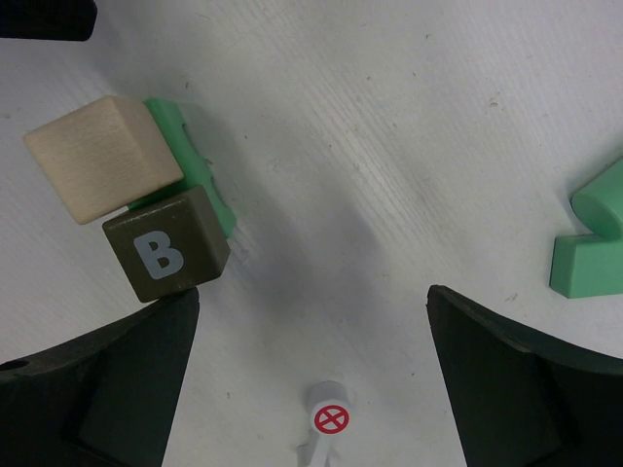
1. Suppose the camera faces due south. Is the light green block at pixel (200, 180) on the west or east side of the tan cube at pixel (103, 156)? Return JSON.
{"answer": "west"}
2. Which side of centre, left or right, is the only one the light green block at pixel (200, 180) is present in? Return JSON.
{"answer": "left"}
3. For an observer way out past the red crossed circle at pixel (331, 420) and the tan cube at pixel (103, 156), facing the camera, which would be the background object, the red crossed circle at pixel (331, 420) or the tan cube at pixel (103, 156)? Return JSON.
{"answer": "the tan cube"}
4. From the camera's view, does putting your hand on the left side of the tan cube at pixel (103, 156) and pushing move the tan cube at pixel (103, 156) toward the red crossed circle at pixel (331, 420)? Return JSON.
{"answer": "yes"}
